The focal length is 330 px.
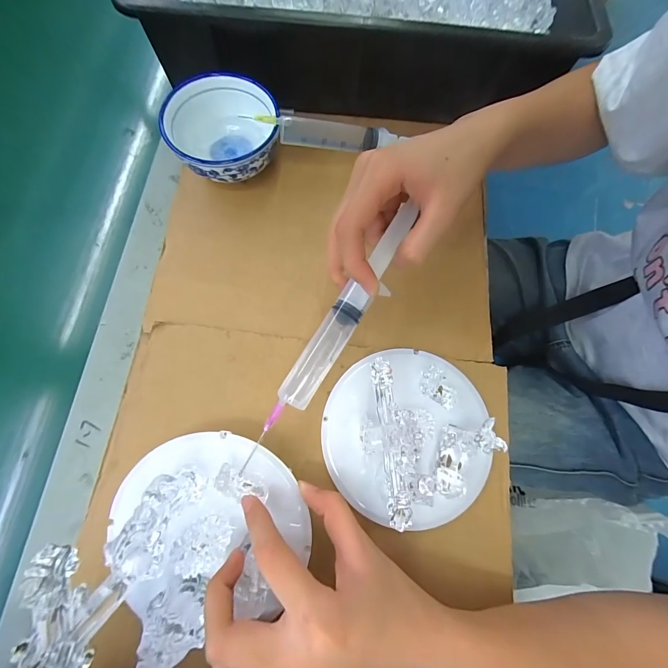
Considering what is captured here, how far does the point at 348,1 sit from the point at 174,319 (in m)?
0.416

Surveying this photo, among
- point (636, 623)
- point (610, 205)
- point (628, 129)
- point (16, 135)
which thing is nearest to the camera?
point (636, 623)

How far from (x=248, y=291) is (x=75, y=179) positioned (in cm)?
205.2

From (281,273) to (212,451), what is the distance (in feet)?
0.521

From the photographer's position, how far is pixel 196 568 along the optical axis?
0.650 feet

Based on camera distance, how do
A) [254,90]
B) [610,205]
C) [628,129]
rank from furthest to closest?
[610,205]
[254,90]
[628,129]

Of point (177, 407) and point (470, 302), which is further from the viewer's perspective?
point (470, 302)

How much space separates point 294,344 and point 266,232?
0.116m

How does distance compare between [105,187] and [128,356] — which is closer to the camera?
[128,356]

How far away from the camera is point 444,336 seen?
292mm

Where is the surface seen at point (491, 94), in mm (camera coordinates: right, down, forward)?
(151, -229, 314)

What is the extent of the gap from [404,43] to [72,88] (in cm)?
179.8

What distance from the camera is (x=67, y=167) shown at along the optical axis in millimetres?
1641

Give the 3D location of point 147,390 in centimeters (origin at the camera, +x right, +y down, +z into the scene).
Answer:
(-14.5, 4.4, 25.4)

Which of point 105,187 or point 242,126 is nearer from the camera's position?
point 242,126

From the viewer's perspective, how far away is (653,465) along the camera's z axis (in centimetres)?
34.7

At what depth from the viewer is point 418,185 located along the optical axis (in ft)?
0.622

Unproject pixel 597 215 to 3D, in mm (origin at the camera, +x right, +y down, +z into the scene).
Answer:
(1047, -471, 1304)

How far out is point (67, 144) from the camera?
5.122 ft

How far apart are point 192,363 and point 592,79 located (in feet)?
1.250

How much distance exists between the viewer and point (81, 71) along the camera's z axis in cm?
133.6

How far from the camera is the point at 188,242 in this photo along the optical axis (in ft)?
0.982

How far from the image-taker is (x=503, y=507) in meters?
0.250
